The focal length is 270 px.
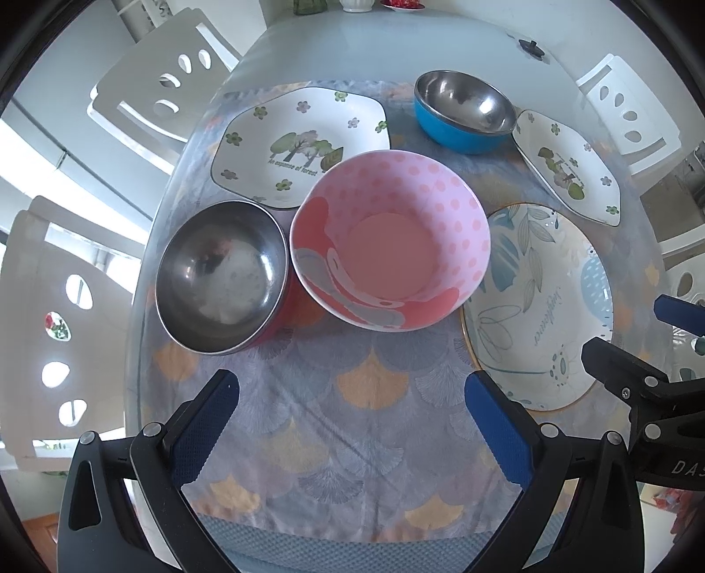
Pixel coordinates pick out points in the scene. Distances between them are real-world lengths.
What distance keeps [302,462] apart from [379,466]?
0.066m

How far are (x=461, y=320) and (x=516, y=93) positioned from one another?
429 mm

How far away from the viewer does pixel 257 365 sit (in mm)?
218

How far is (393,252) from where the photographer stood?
0.237 m

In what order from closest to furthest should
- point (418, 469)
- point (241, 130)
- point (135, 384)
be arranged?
point (418, 469) < point (135, 384) < point (241, 130)

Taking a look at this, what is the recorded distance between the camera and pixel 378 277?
232 mm

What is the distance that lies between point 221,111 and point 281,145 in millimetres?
158

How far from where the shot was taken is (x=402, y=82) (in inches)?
11.79

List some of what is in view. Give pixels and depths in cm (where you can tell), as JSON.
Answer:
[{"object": "glass table", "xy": [396, 48]}, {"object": "round leaf-pattern plate", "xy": [537, 303], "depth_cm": 22.0}, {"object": "pink dotted bowl", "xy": [390, 240], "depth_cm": 23.9}, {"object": "patterned cloth", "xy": [361, 423], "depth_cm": 20.4}]

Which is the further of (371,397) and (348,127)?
(348,127)

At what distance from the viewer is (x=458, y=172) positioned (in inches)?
10.01

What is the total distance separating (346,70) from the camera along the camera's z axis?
1.024 ft

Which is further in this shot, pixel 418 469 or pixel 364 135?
pixel 364 135

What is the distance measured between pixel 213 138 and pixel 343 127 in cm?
17.7

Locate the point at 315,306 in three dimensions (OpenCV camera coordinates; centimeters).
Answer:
(-2.9, 1.0, 22.7)

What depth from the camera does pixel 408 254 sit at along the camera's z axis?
236 mm

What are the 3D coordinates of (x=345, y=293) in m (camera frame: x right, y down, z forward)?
(-0.003, -0.001, 0.201)

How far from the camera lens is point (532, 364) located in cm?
21.1
